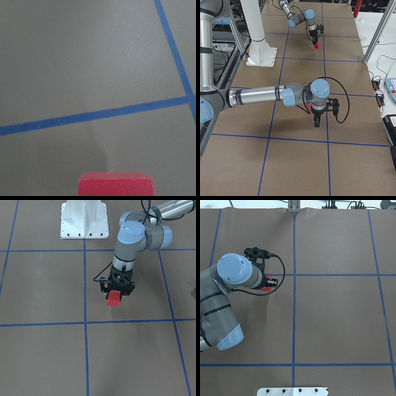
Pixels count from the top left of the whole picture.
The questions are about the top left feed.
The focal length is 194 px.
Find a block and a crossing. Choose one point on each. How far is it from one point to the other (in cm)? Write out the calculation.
Block: at (115, 185), depth ≈ 14.1 cm
Crossing: at (190, 99), depth ≈ 24.6 cm
Difference in the image plane ≈ 12.1 cm
Depth difference = 24.6 − 14.1 = 10.5 cm
Total distance = √(difference in the image plane² + depth difference²) = √(12.1² + 10.5²) = 16.0 cm
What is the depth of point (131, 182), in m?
0.14
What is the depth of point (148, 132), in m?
0.23
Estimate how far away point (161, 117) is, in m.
0.24
